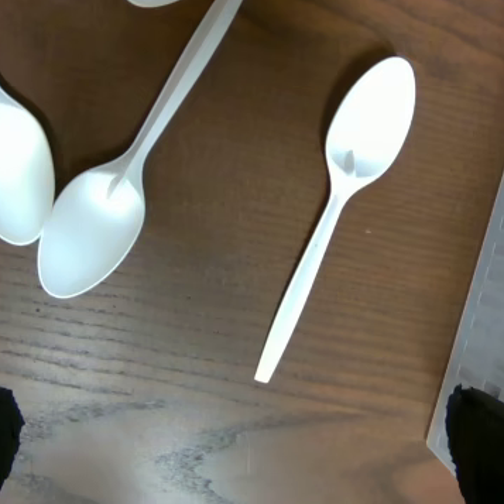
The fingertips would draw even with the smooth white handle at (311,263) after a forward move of 13.4 cm.
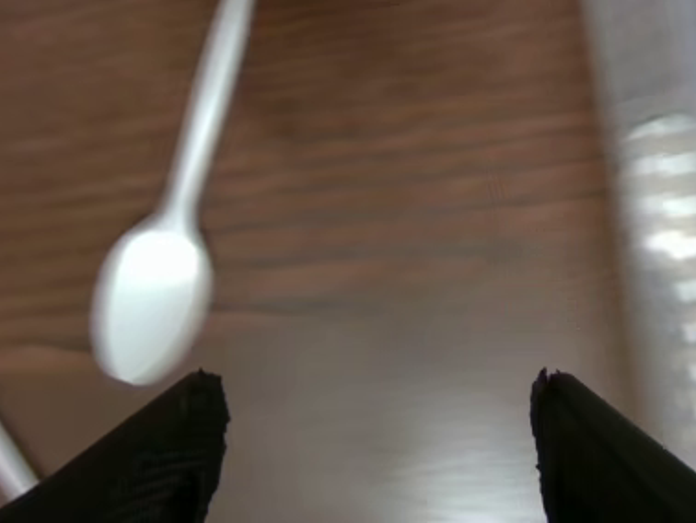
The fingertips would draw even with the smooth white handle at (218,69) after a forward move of 16.5 cm.
